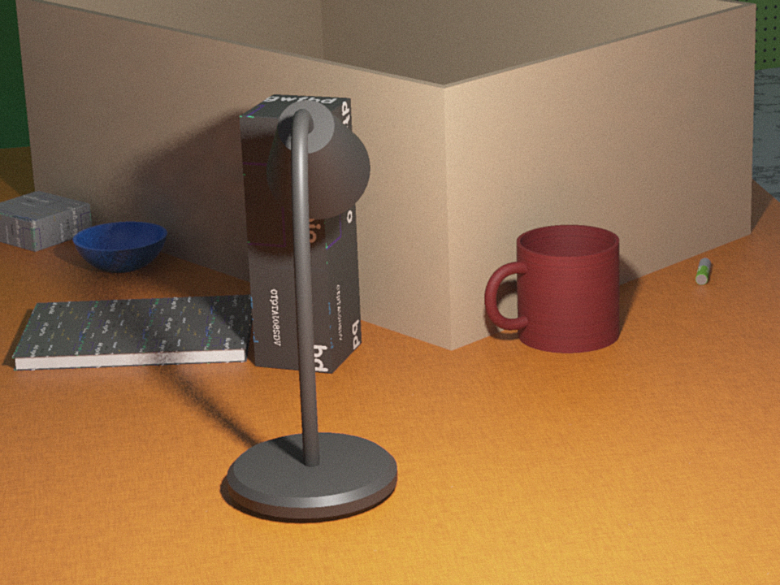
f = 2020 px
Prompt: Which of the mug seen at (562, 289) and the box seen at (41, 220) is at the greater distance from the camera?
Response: the box

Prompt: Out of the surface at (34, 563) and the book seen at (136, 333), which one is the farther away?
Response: the book seen at (136, 333)

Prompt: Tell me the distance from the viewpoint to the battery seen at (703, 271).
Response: approx. 1.78 meters

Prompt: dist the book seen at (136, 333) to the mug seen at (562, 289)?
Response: approx. 0.36 meters

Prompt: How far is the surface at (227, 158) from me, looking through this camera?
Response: approx. 1.81 meters

